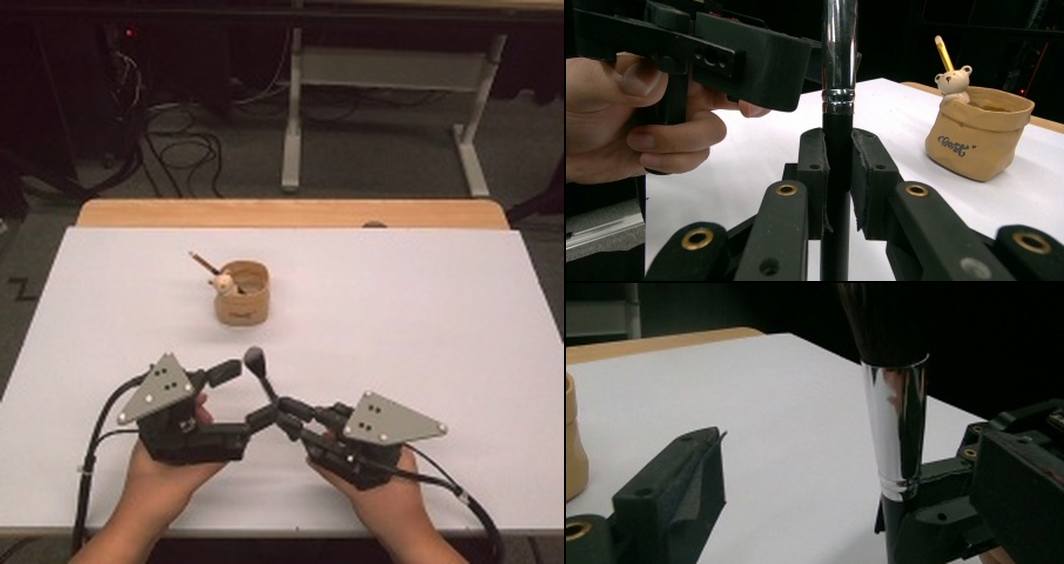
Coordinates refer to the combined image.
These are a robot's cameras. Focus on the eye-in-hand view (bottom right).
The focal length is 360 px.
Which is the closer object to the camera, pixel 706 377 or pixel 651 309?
pixel 706 377

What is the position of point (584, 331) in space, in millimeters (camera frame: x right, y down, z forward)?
(-1026, -411, 1582)

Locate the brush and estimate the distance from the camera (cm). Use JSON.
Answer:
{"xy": [894, 426], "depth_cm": 9.0}

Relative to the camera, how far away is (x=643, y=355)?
0.453 metres

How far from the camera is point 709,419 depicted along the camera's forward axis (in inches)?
13.94

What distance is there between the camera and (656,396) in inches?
14.67

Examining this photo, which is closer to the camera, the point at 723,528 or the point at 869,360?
the point at 869,360

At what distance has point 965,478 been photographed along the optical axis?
135mm

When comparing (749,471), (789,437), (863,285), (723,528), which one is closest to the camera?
(863,285)

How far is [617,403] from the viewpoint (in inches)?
13.63

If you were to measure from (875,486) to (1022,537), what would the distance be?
9.55 inches

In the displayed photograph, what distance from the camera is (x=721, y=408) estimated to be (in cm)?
37.9

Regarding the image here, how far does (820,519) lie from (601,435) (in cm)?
19.6

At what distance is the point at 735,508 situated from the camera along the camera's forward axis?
0.257 m

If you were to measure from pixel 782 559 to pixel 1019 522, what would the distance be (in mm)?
178

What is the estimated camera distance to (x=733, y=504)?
26.1 cm

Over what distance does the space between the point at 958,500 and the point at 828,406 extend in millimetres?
322

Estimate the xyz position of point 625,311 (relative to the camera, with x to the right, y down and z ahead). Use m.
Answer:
(-0.886, -0.523, 1.666)
